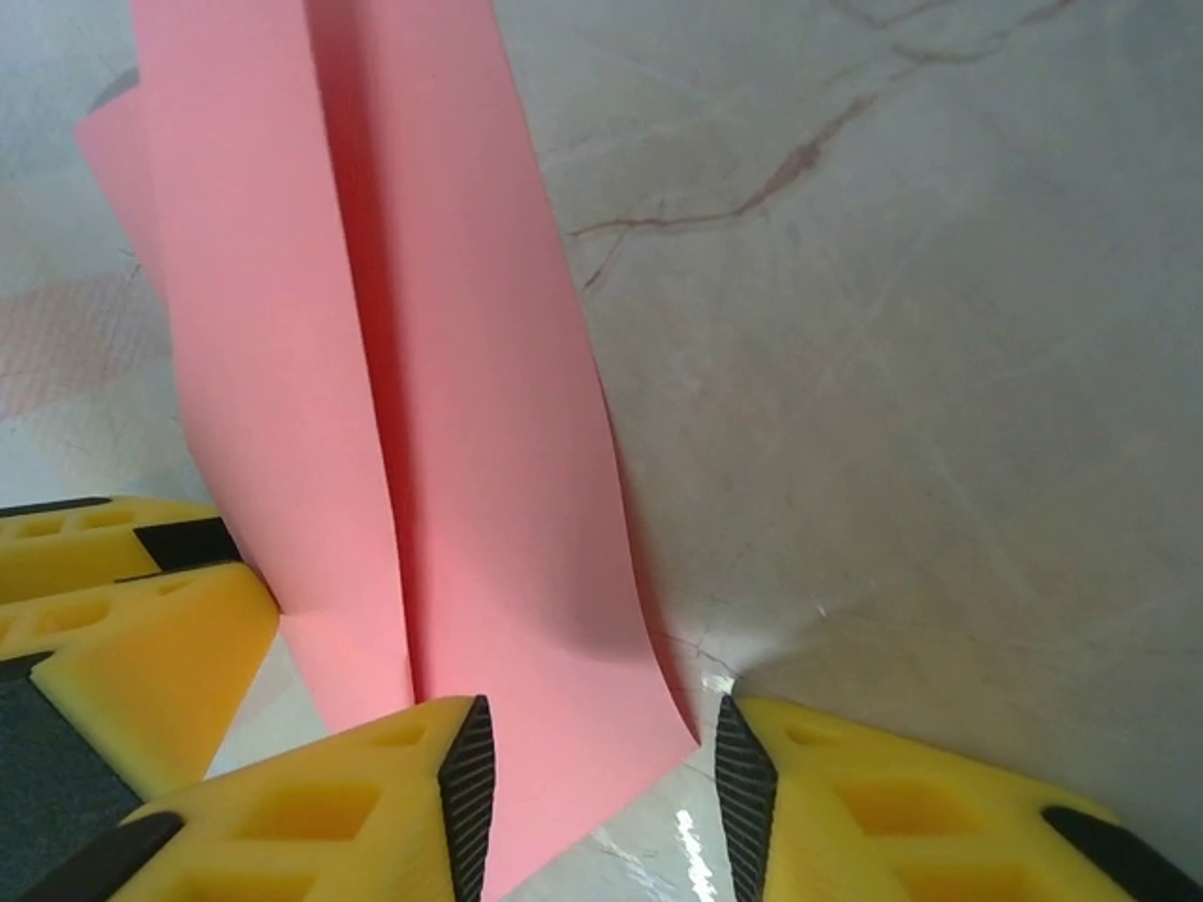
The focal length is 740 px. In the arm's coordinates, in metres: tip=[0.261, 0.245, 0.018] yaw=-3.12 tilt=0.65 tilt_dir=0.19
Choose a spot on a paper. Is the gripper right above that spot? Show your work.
Paper: at (470, 433)
Where the gripper would land: (647, 682)
Error right in the image ~ -0.027 m
Error up in the image ~ 0.031 m
Image right, in the arm's axes = (cos(yaw), sin(yaw)) = (cos(-3.12), sin(-3.12)) = (-1.000, -0.022)
Image up, in the arm's axes = (-sin(yaw), cos(yaw)) = (0.022, -1.000)
Move = error right * image right + error up * image up = -0.027 * (-1.000, -0.022) + 0.031 * (0.022, -1.000) = (0.028, -0.030) m
New position = tip + move = (0.261, 0.245) + (0.028, -0.030) = (0.289, 0.215) m
Distance to move = sqrt(0.028**2 + (-0.030)**2) = 0.041 m
Lined up (within 0.02 m)? 0.041 >= 0.02, so no
